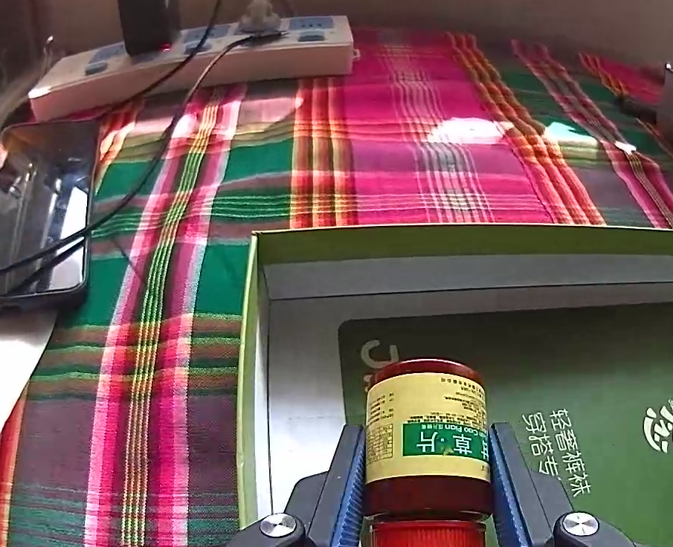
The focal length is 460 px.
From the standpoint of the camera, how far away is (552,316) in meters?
0.165

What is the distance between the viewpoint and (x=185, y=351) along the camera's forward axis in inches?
6.20

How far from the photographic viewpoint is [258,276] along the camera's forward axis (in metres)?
0.149

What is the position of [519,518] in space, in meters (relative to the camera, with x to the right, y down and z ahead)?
(0.033, 0.046, 0.072)

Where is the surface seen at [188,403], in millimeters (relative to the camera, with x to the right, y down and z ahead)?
(-51, 42, 145)

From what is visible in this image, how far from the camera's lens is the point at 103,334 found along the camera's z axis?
0.164 metres

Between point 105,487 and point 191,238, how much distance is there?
10.7 cm

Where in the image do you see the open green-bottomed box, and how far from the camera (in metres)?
(500,279), 0.164 metres

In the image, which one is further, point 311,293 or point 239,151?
point 239,151

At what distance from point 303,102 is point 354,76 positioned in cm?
5.6

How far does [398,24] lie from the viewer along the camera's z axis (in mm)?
413

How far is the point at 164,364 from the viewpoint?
0.507ft

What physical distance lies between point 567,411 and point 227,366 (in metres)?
0.119

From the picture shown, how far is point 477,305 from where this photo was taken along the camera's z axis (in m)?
0.167

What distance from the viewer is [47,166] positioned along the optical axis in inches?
8.53

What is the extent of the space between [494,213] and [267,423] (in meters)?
0.142

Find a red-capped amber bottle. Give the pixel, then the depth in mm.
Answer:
[427, 447], 96 mm

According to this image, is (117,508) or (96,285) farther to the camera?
(96,285)
